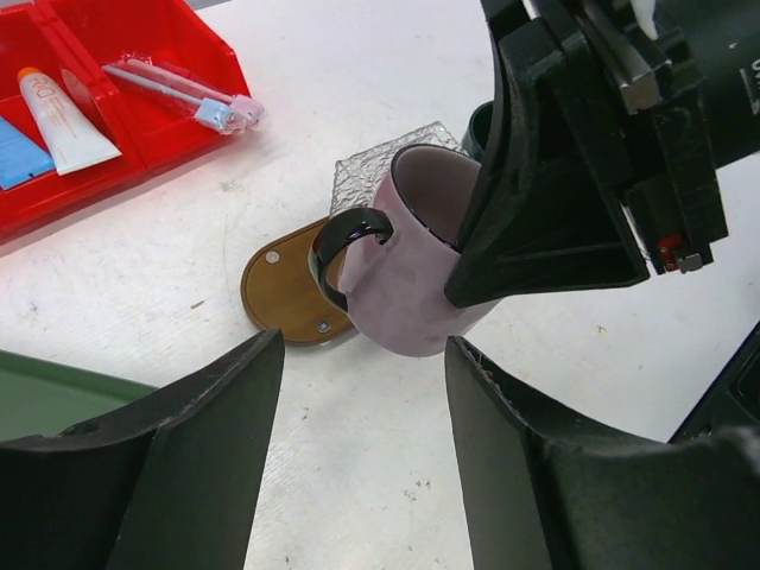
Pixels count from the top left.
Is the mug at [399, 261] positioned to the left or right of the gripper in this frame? Right.
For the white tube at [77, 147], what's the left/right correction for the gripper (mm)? Left by 248 mm.
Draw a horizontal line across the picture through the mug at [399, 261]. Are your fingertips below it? Yes.
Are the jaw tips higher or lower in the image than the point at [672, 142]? Lower.
